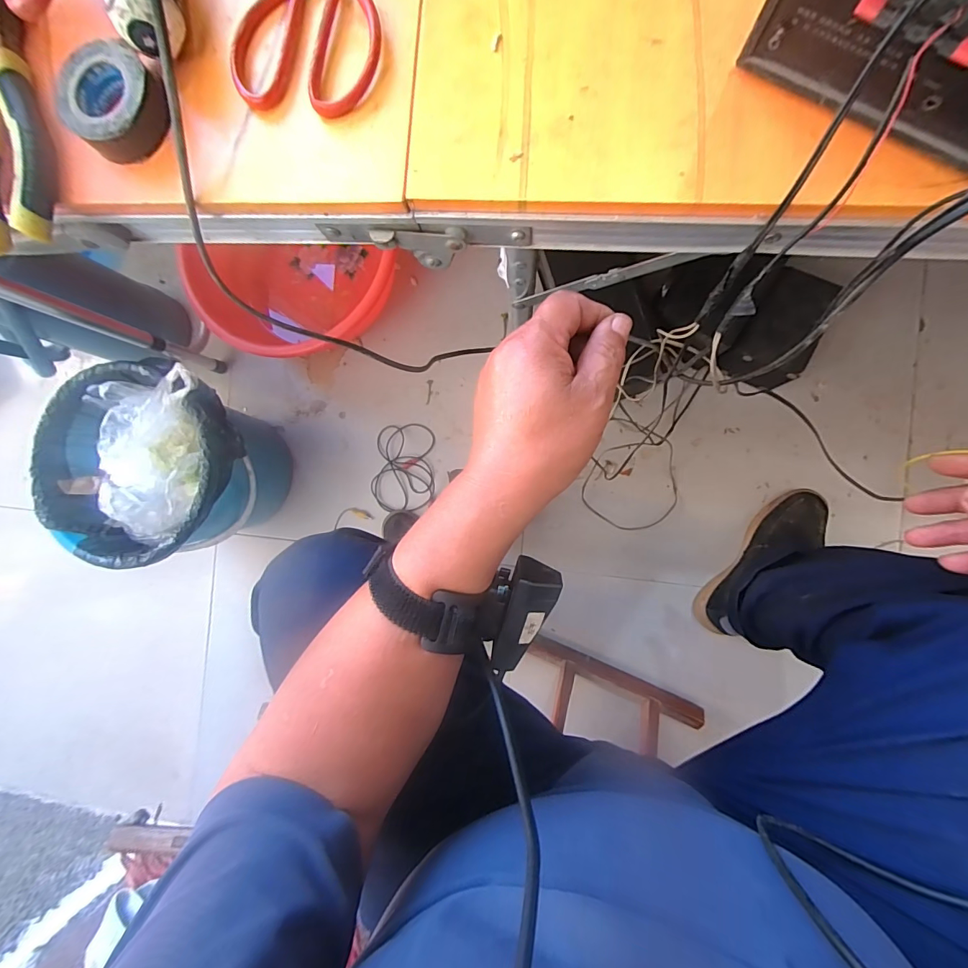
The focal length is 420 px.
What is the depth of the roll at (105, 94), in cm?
22.9
